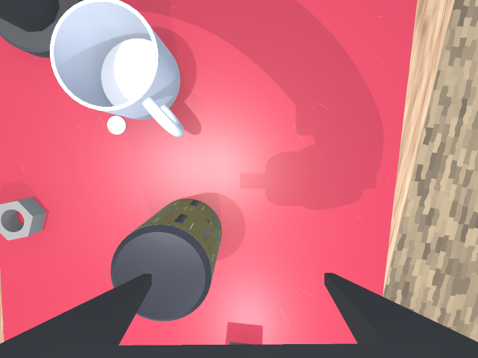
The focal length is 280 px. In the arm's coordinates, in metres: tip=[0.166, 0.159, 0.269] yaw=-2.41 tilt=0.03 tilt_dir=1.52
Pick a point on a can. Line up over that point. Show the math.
Can: at (171, 258)
Going straight down, the gripper lands at: (240, 196)
Offset right in the image ≈ -0.049 m
Offset up in the image ≈ -0.026 m
Image right, in the arm's axes = (cos(yaw), sin(yaw)) = (cos(-2.41), sin(-2.41)) = (-0.744, -0.668)
Image up, in the arm's axes = (-sin(yaw), cos(yaw)) = (0.668, -0.744)
Move = offset right × image right + offset up × image up = -0.049 × (-0.744, -0.668) + (-0.026) × (0.668, -0.744) = (0.019, 0.052) m
Target = tip + move = (0.166, 0.159) + (0.019, 0.052) = (0.185, 0.211) m
Length of the move = √(0.019² + 0.052²) = 0.055 m
Lined up before moving (within 0.02 m)? 0.055 ≥ 0.02, so no
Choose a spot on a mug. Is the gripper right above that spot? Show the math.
Mug: at (115, 63)
Going straight down, the gripper lands at: (240, 196)
Offset right in the image ≈ -0.128 m
Offset up in the image ≈ 0.138 m
Image right, in the arm's axes = (cos(yaw), sin(yaw)) = (cos(-2.41), sin(-2.41)) = (-0.744, -0.668)
Image up, in the arm's axes = (-sin(yaw), cos(yaw)) = (0.668, -0.744)
Move = offset right × image right + offset up × image up = -0.128 × (-0.744, -0.668) + 0.138 × (0.668, -0.744) = (0.187, -0.017) m
Target = tip + move = (0.166, 0.159) + (0.187, -0.017) = (0.353, 0.142) m
Length of the move = √(0.187² + (-0.017)²) = 0.188 m
Lined up (within 0.02 m)? 0.188 ≥ 0.02, so no
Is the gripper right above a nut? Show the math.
Nut: at (29, 214)
Going straight down, the gripper lands at: (240, 196)
Offset right in the image ≈ -0.218 m
Offset up in the image ≈ -0.017 m
Image right, in the arm's axes = (cos(yaw), sin(yaw)) = (cos(-2.41), sin(-2.41)) = (-0.744, -0.668)
Image up, in the arm's axes = (-sin(yaw), cos(yaw)) = (0.668, -0.744)
Move = offset right × image right + offset up × image up = -0.218 × (-0.744, -0.668) + (-0.017) × (0.668, -0.744) = (0.151, 0.158) m
Target = tip + move = (0.166, 0.159) + (0.151, 0.158) = (0.317, 0.317) m
Length of the move = √(0.151² + 0.158²) = 0.219 m
Lined up (within 0.02 m)? 0.219 ≥ 0.02, so no
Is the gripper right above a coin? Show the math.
Coin: at (117, 124)
Going straight down, the gripper lands at: (240, 196)
Offset right in the image ≈ -0.131 m
Offset up in the image ≈ 0.076 m
Image right, in the arm's axes = (cos(yaw), sin(yaw)) = (cos(-2.41), sin(-2.41)) = (-0.744, -0.668)
Image up, in the arm's axes = (-sin(yaw), cos(yaw)) = (0.668, -0.744)
Move = offset right × image right + offset up × image up = -0.131 × (-0.744, -0.668) + 0.076 × (0.668, -0.744) = (0.148, 0.031) m
Target = tip + move = (0.166, 0.159) + (0.148, 0.031) = (0.314, 0.190) m
Length of the move = √(0.148² + 0.031²) = 0.151 m
Lined up (within 0.02 m)? 0.151 ≥ 0.02, so no
